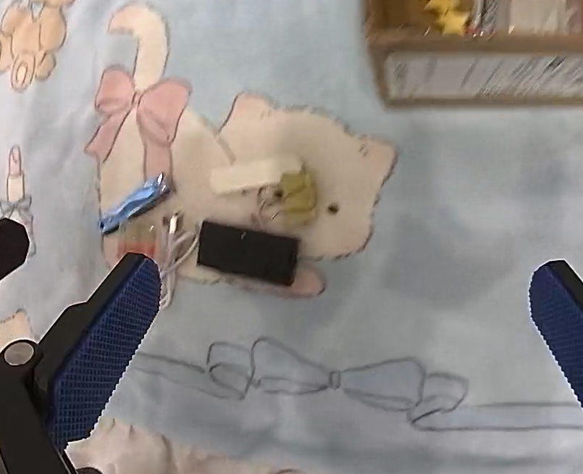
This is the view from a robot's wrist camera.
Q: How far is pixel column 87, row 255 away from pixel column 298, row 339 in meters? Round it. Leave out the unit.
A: 0.18
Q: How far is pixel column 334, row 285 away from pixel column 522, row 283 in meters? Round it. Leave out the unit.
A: 0.12
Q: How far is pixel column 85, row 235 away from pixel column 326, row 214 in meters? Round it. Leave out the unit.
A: 0.20
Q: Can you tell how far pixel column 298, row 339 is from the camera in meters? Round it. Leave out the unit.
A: 0.30
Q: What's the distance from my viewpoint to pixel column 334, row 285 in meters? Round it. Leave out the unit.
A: 0.29
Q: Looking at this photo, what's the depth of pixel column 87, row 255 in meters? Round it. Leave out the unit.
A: 0.34
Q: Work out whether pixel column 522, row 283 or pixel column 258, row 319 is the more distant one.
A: pixel column 258, row 319
